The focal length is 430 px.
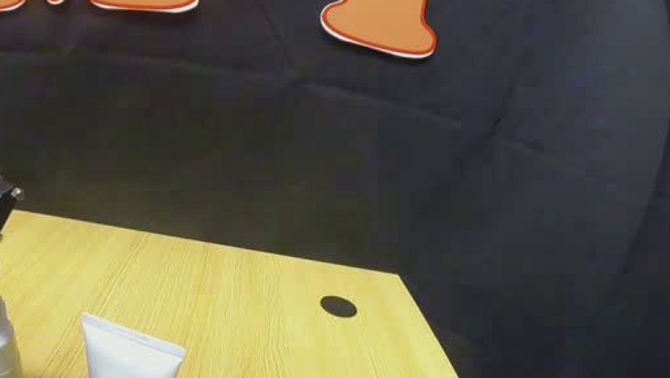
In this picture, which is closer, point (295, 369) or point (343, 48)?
point (295, 369)

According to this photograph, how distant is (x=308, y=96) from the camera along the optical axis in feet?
1.798

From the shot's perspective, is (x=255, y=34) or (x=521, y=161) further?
(x=521, y=161)

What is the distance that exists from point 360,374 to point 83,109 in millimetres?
527

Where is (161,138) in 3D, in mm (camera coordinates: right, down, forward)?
(-233, -85, 537)

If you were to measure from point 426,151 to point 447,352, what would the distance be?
0.449 meters

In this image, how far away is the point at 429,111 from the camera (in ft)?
1.907

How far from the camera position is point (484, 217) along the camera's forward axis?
0.668 meters

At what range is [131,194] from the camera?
0.566 metres

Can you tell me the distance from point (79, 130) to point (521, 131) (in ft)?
2.182

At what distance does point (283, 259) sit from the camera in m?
0.637

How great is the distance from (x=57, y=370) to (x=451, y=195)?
1.935ft

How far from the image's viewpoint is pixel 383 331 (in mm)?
506

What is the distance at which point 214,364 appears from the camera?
0.364m

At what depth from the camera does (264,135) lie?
56.3 centimetres

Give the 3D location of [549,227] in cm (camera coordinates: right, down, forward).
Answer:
(40.4, 5.6, 68.9)

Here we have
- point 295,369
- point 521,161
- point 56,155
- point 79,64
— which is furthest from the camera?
point 521,161
